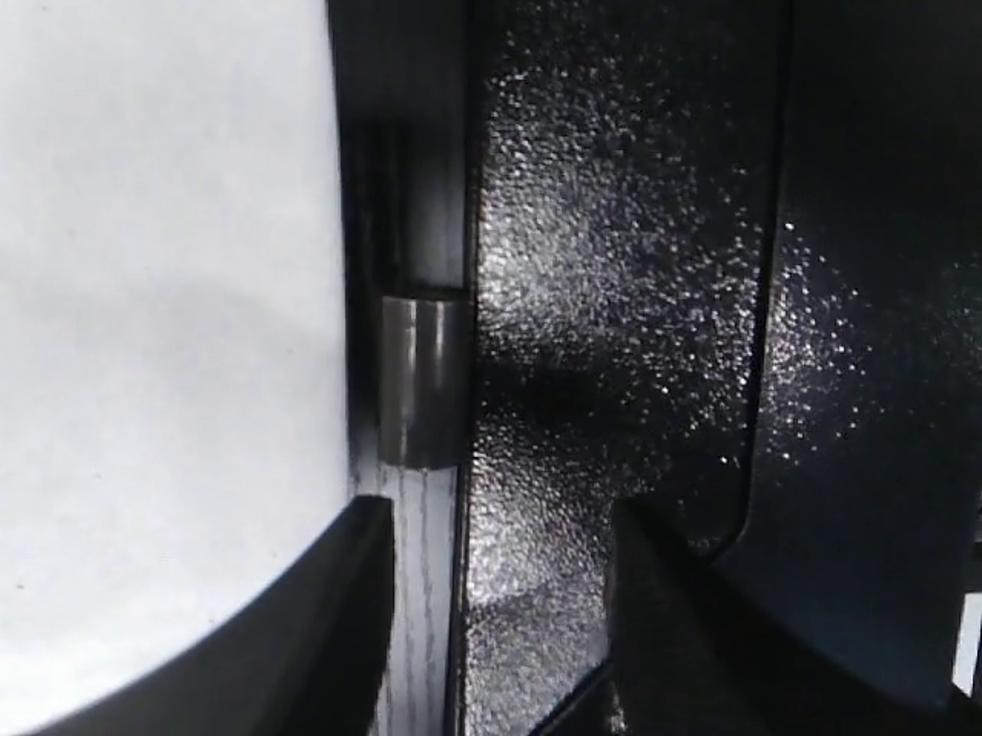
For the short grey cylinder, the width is 0.7 in.
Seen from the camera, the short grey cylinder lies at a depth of 5.8 in.
